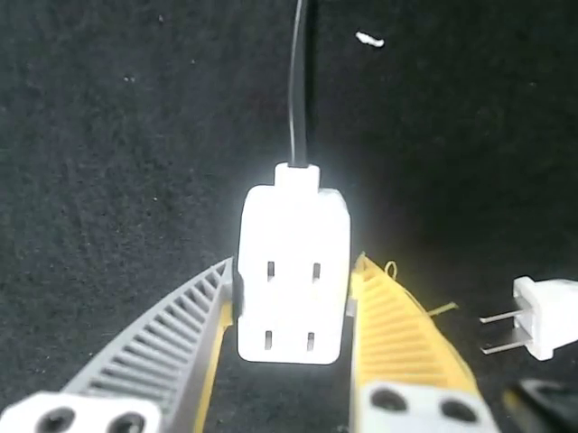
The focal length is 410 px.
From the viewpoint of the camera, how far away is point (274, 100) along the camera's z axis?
117 mm

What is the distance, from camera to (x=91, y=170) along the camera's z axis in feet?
0.42

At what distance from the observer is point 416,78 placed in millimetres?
111

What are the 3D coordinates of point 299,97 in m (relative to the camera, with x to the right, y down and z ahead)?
(0.006, -0.031, 0.115)

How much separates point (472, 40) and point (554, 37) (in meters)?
0.02

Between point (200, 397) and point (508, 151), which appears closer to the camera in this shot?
point (200, 397)

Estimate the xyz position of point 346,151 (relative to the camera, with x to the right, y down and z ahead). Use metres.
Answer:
(0.020, -0.017, 0.120)

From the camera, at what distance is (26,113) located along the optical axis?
0.12 meters

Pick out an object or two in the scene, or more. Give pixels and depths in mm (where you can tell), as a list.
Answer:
- desk (108, 136): 123 mm
- white outlet socket (291, 280): 118 mm
- loose two-prong plug (541, 318)

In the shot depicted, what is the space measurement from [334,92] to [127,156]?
6.4 centimetres

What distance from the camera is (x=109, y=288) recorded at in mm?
143

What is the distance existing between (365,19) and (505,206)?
0.223 ft

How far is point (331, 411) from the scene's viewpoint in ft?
0.52

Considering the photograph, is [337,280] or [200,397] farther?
[337,280]

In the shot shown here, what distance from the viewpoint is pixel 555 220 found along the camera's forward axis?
0.12 meters

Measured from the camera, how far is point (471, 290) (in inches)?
5.27

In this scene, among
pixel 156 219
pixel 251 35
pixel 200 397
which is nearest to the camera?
pixel 200 397

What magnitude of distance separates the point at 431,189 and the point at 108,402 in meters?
0.10
